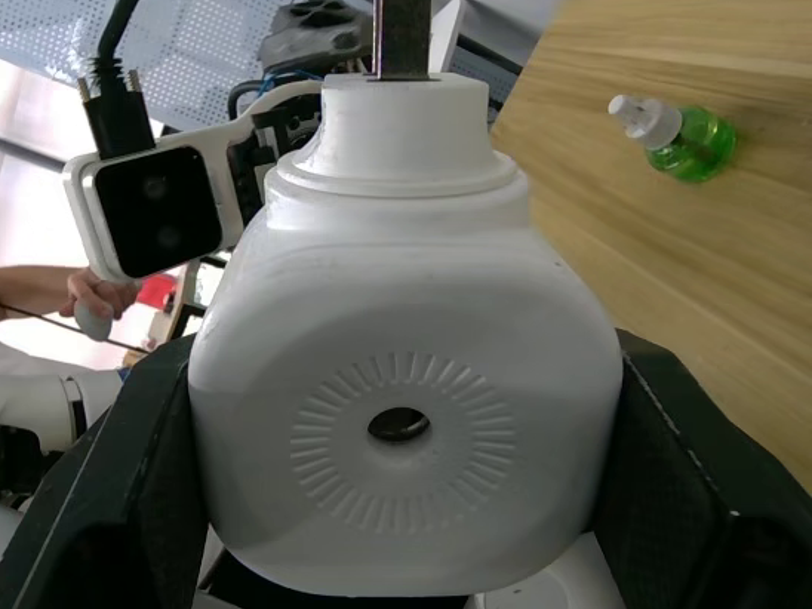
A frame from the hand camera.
Operator: What's the camera depth reading for the green bottle at (x=688, y=142)?
(A) 52.3cm
(B) 36.2cm
Robot: (B) 36.2cm
Operator: How long is the green bottle at (x=688, y=142), as best you can tell?
(A) 8.0cm
(B) 14.1cm
Robot: (A) 8.0cm
Operator: Please work out how wide the green bottle at (x=688, y=142) is.
(A) 2.2cm
(B) 4.0cm
(C) 1.3cm
Robot: (B) 4.0cm
